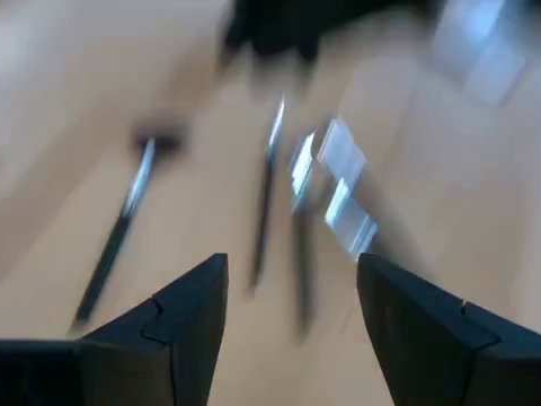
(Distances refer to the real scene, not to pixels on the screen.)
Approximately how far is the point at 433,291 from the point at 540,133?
0.274 meters

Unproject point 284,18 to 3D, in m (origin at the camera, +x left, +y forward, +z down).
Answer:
(-0.005, 0.129, -0.065)

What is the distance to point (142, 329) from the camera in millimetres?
61

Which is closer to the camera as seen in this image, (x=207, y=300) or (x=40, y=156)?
(x=207, y=300)

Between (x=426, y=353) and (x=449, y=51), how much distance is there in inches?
13.01

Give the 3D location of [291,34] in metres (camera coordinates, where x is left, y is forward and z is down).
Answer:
(-0.007, 0.131, -0.060)

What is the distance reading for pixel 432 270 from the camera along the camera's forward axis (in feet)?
0.749

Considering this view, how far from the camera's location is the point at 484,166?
26.8 centimetres

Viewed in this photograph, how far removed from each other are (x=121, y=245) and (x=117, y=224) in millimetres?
15

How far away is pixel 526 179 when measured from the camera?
0.862 feet

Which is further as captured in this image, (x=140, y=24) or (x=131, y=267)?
(x=140, y=24)

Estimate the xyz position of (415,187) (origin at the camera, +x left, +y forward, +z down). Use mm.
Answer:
(-99, 258, -10)

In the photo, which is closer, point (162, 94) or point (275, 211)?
point (275, 211)

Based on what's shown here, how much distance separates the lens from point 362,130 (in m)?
0.282

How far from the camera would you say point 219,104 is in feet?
0.962

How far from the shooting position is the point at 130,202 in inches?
9.72

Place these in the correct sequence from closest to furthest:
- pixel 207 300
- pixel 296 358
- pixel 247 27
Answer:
pixel 207 300 < pixel 247 27 < pixel 296 358

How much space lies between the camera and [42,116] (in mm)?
286

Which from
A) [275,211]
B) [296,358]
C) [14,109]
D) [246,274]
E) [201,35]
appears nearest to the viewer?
[296,358]

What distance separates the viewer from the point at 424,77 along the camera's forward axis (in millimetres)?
312

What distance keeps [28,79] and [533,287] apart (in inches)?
16.11

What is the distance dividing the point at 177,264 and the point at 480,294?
0.601ft

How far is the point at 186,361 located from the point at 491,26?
40.2 cm
